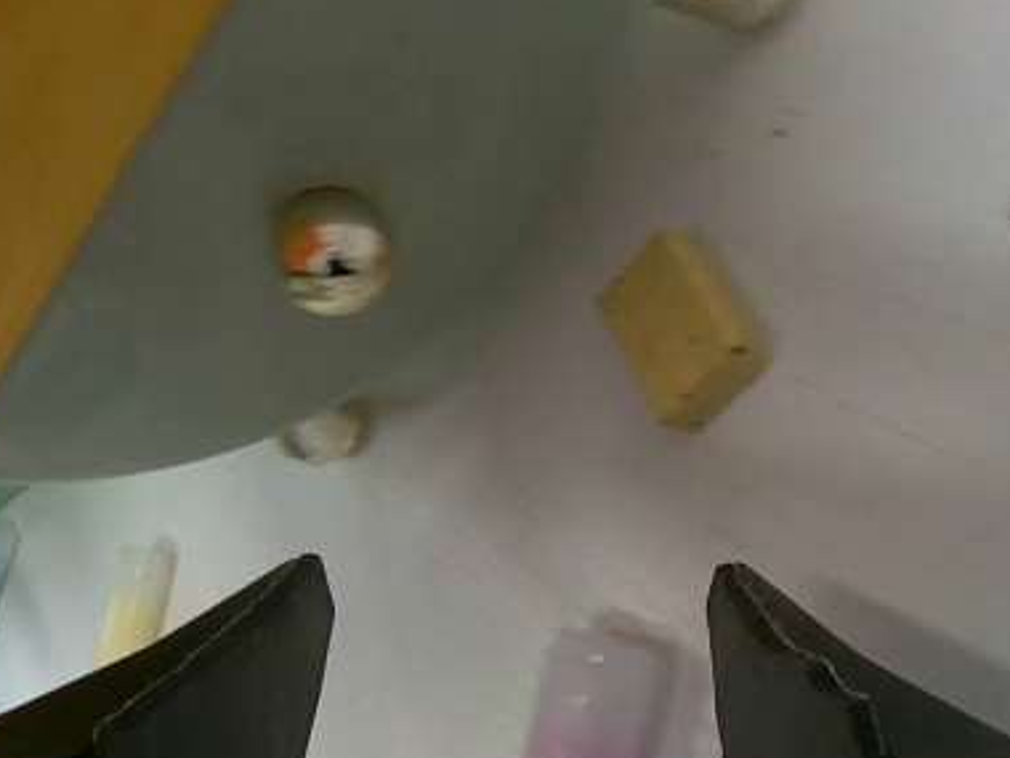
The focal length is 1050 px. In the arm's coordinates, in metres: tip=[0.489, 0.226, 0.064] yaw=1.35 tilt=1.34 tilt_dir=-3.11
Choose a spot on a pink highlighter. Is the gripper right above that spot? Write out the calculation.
Pink highlighter: pixel (604, 682)
Spot straight below the gripper: (722, 633)
Gap right in the picture: about -0.022 m
Gap up in the picture: about -0.007 m
Picture right, in the arm's axes = (cos(yaw), sin(yaw)) = (cos(1.35), sin(1.35)) = (0.219, 0.976)
Picture up, in the arm's axes = (-sin(yaw), cos(yaw)) = (-0.976, 0.219)
Move = gap right * picture right + gap up * picture up = -0.022 * (0.219, 0.976) + (-0.007) * (-0.976, 0.219) = (0.002, -0.023) m
Target = tip + move = (0.489, 0.226) + (0.002, -0.023) = (0.491, 0.203) m
Length of the move = sqrt(0.002^2 + (-0.023)^2) = 0.023 m
Lined up (within 0.02 m)? 0.023 >= 0.02, so no
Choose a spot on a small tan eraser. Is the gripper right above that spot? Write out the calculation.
Small tan eraser: pixel (695, 344)
Spot straight below the gripper: (722, 633)
Gap right in the picture: about 0.007 m (measured in the arm's xy plane; from this camera angle, the point appears left of the landing spot)
Gap up in the picture: about 0.049 m
Picture right, in the arm's axes = (cos(yaw), sin(yaw)) = (cos(1.35), sin(1.35)) = (0.219, 0.976)
Picture up, in the arm's axes = (-sin(yaw), cos(yaw)) = (-0.976, 0.219)
Move = gap right * picture right + gap up * picture up = 0.007 * (0.219, 0.976) + 0.049 * (-0.976, 0.219) = (-0.046, 0.018) m
Target = tip + move = (0.489, 0.226) + (-0.046, 0.018) = (0.443, 0.244) m
Length of the move = sqrt((-0.046)^2 + 0.018^2) = 0.049 m
Lined up (within 0.02 m)? 0.049 >= 0.02, so no
